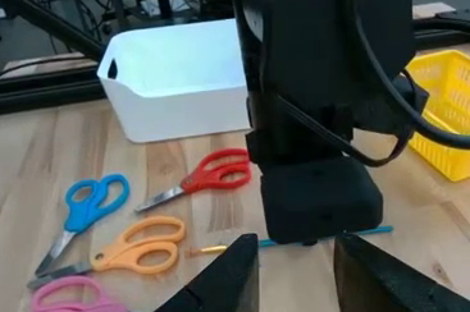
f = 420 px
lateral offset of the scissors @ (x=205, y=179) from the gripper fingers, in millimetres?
About 67 millimetres to the left, I think.
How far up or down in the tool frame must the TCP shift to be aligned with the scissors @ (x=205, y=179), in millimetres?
Move 79 millimetres down.
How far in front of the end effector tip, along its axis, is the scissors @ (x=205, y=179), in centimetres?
Approximately 27.6 centimetres.
